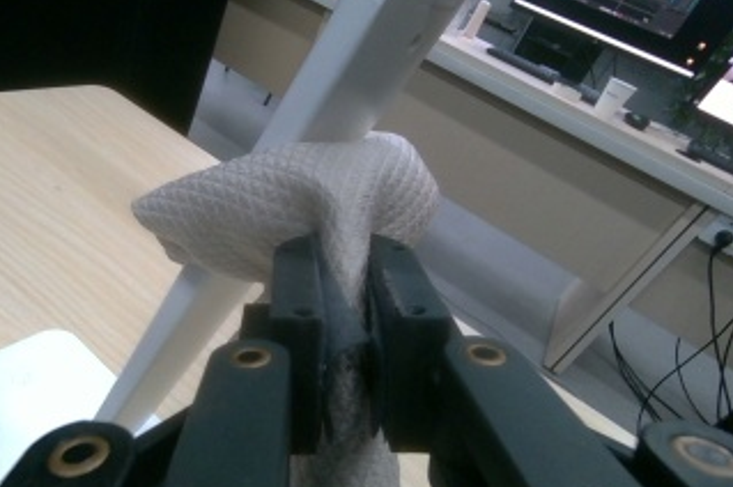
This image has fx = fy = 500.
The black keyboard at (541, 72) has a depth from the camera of sixty-four inches.
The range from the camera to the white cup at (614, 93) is fifty-five inches.
